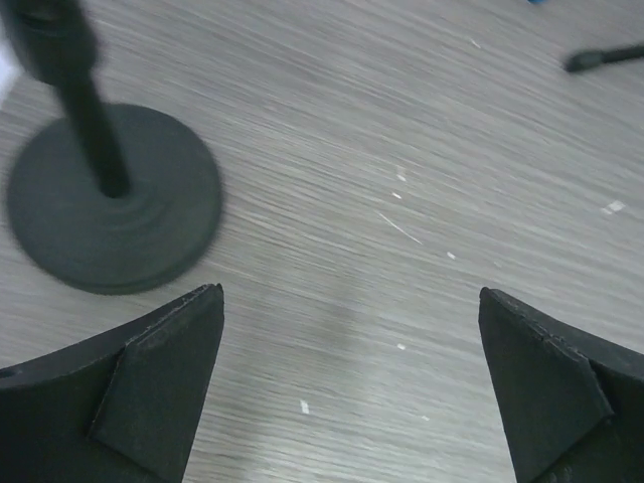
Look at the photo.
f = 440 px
Question: Next: the surface at (362, 384) or the surface at (240, 65), which is closer to the camera?
Answer: surface at (362, 384)

Question: Distance of the surface at (260, 264) from the lens? Give it in cm. Number only.
Answer: 26.5

Question: Measure the surface at (260, 264) to the surface at (462, 233), straight line. Give it in cm. Number only.
Answer: 14.0

Question: Let me know the depth of the surface at (152, 458). Give it in cm. Number only.
Answer: 10.0

Question: How far is the surface at (3, 272) located from the surface at (9, 30)? Give it in cm. Number only.
Answer: 15.9

